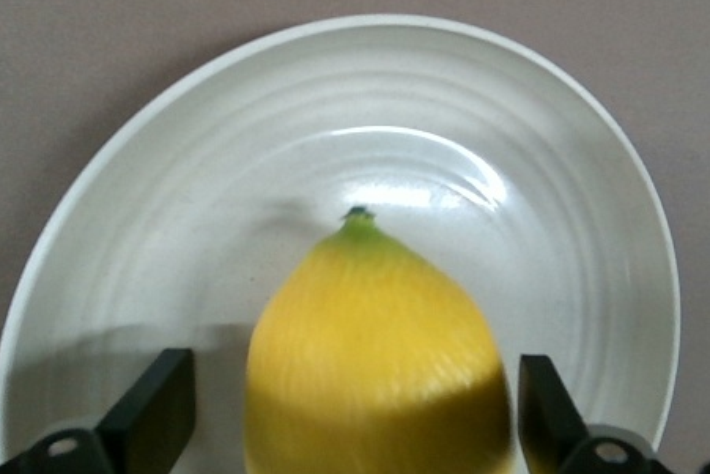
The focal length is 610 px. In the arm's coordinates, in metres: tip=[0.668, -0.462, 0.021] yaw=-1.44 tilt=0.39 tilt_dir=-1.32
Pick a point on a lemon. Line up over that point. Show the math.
Lemon: at (378, 399)
Spot straight below the gripper: (357, 388)
Gap right in the picture ≈ -0.006 m (measured in the arm's xy plane; from this camera angle, the point appears right of the landing spot)
Gap up in the picture ≈ 0.014 m
Picture right, in the arm's axes = (cos(yaw), sin(yaw)) = (cos(-1.44), sin(-1.44)) = (0.130, -0.991)
Picture up, in the arm's axes = (-sin(yaw), cos(yaw)) = (0.991, 0.130)
Move = gap right · picture right + gap up · picture up = -0.006 · (0.130, -0.991) + 0.014 · (0.991, 0.130) = (0.013, 0.008) m
Target = tip + move = (0.668, -0.462) + (0.013, 0.008) = (0.681, -0.454) m
Distance to move = √(0.013² + 0.008²) = 0.015 m
Already lined up (within 0.02 m)? 0.015 < 0.02, so yes
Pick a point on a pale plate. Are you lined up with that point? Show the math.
Pale plate: at (482, 158)
Spot straight below the gripper: (357, 388)
Gap right in the picture ≈ 0.043 m
Gap up in the picture ≈ 0.061 m
Picture right, in the arm's axes = (cos(yaw), sin(yaw)) = (cos(-1.44), sin(-1.44)) = (0.130, -0.991)
Picture up, in the arm's axes = (-sin(yaw), cos(yaw)) = (0.991, 0.130)
Move = gap right · picture right + gap up · picture up = 0.043 · (0.130, -0.991) + 0.061 · (0.991, 0.130) = (0.066, -0.035) m
Target = tip + move = (0.668, -0.462) + (0.066, -0.035) = (0.734, -0.497) m
Distance to move = √(0.066² + (-0.035)²) = 0.075 m
Lined up (within 0.02 m)? 0.075 ≥ 0.02, so no
